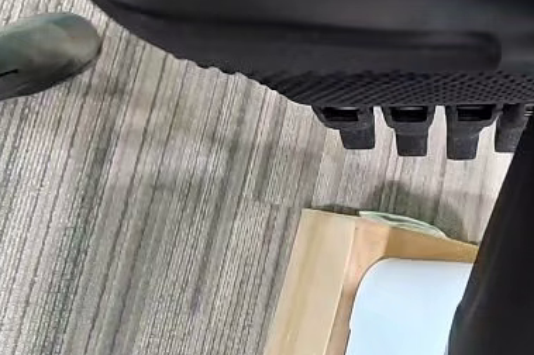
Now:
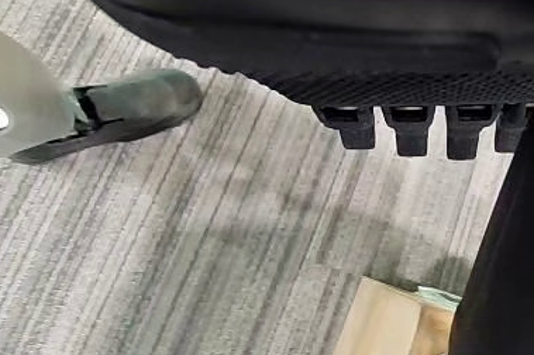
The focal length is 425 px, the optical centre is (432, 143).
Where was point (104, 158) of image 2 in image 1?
[6, 115]
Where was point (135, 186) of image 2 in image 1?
[46, 141]
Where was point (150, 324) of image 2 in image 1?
[90, 275]
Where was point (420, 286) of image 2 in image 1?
[361, 211]
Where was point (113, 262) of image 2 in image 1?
[38, 221]
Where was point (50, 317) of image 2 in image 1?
out of view
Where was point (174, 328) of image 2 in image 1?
[116, 276]
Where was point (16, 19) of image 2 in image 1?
out of view
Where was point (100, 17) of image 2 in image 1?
out of view
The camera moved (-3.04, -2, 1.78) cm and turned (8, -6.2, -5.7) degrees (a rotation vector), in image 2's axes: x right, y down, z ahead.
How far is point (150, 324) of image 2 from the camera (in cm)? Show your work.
In image 1: (90, 275)
Lens distortion: small
Corrected for the turn = (90, 275) rotated by (-8, 6.2, 5.7) degrees = (133, 298)
Disparity in y = 298 - 324 = -26 px
Pixels from centre = 298 - 143 = 155 px
Depth = (focal length * move down - pixels from centre * move ahead) / disparity = (425 * (-2) - 155 * 1.78) / (-26) = (-850 - 275.9) / (-26) = -1125.9 / (-26) = 43.3 cm
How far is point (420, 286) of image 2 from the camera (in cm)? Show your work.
In image 1: (361, 211)
Lens distortion: small
Corrected for the turn = (361, 211) rotated by (-8, 6.2, 5.7) degrees = (397, 267)
Disparity in x = 397 - 420 = -23 px
Pixels from centre = 397 - 432 = -35 px
Depth = (focal length * move right - pixels from centre * move ahead) / disparity = (425 * (-3.04) - (-35) * 1.78) / (-23) = (-1292 - (-62.3)) / (-23) = -1229.7 / (-23) = 53.5 cm
